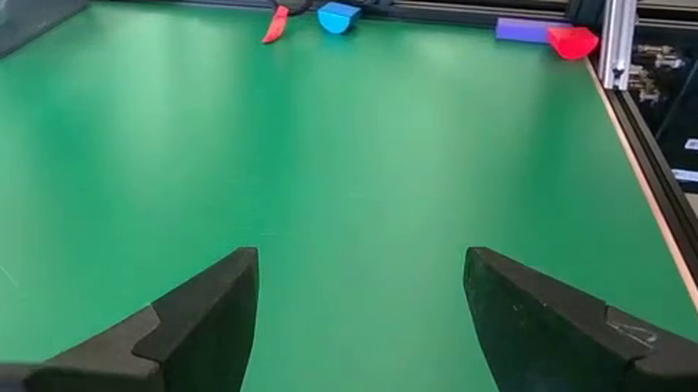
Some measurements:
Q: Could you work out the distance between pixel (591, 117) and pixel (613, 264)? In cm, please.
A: Straight line: 16.2 cm.
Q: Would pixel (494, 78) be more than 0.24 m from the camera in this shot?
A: yes
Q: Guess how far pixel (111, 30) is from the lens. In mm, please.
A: Pixel (111, 30) sits about 498 mm away.
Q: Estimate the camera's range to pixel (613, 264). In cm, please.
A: Roughly 26.9 cm from the viewpoint.
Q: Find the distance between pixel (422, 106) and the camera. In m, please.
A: Its depth is about 0.388 m.
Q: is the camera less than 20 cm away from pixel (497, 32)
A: no
